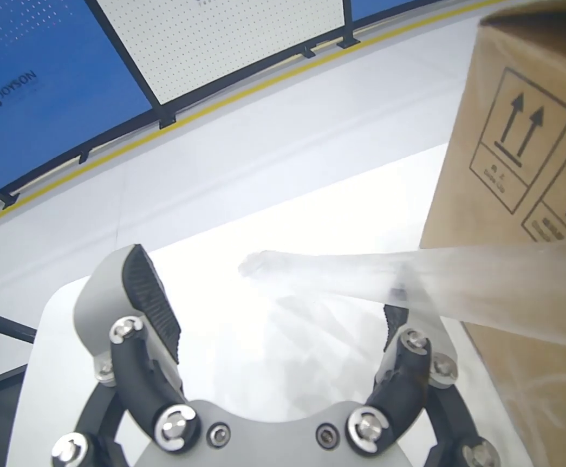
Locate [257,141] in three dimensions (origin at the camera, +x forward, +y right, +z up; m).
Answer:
(1.532, -0.150, 0.534)

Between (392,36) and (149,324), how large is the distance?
250.5cm

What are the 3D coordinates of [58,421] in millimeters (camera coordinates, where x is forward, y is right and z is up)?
(207, -211, -175)

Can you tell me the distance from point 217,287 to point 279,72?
215.2cm

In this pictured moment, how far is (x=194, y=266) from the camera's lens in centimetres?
27.5

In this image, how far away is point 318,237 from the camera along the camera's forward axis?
25.8 centimetres

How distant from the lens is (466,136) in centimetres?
12.8

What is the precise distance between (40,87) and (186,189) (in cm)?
120.4

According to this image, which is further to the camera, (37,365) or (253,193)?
(253,193)

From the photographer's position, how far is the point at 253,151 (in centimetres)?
147.5

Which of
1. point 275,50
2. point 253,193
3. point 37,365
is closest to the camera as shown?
point 37,365

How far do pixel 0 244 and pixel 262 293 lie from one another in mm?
2348

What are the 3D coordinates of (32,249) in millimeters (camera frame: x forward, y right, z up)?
(1457, -1539, -91)

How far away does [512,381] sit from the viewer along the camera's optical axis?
0.132m

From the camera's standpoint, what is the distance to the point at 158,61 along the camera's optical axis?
67.45 inches

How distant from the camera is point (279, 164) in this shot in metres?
1.350

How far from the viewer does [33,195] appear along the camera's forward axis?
6.153ft

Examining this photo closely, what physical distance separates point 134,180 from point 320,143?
1166 mm

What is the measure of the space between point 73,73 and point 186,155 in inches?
34.18

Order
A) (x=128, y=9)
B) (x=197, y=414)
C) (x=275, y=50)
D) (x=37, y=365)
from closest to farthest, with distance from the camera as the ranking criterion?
(x=197, y=414) < (x=37, y=365) < (x=128, y=9) < (x=275, y=50)

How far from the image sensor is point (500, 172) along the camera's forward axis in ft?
0.361

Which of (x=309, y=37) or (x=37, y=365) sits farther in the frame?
(x=309, y=37)

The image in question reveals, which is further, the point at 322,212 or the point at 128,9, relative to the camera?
the point at 128,9
